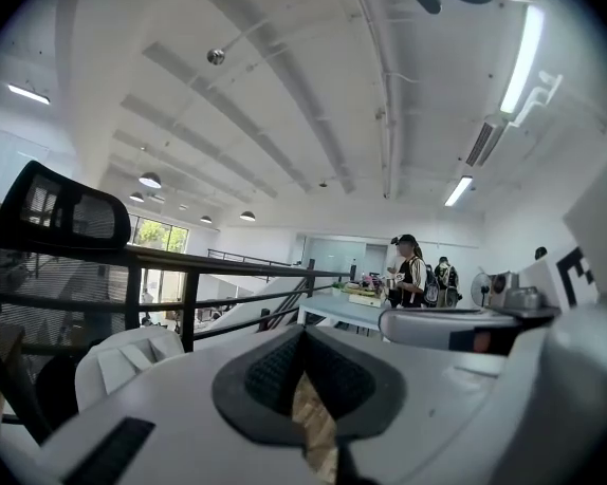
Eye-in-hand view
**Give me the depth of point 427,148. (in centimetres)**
262 cm

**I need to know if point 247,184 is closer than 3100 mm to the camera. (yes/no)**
no

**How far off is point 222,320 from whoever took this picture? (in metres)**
2.49 m

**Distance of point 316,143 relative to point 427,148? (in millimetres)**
2469 mm

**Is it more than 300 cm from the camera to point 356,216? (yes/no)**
yes

